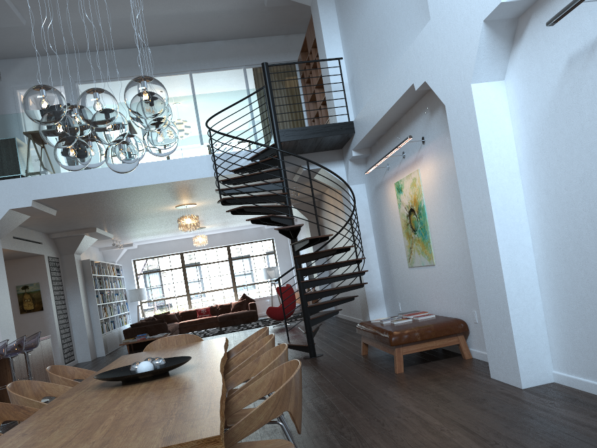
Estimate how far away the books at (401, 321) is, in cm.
717.3
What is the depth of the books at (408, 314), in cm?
784.4
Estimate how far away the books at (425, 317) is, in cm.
720.3
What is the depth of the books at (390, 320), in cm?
742.2
